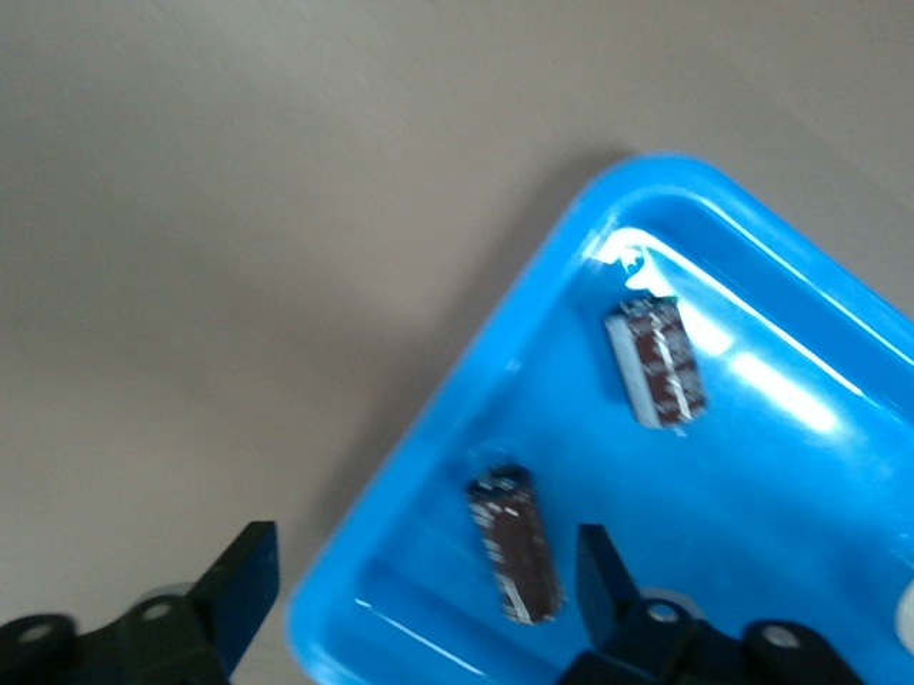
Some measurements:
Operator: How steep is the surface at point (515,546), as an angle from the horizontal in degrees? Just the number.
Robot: 8
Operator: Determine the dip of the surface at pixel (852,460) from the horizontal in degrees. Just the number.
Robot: 0
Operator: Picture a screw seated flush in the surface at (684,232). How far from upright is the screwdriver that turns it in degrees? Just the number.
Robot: 69
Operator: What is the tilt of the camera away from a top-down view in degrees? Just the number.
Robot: 12
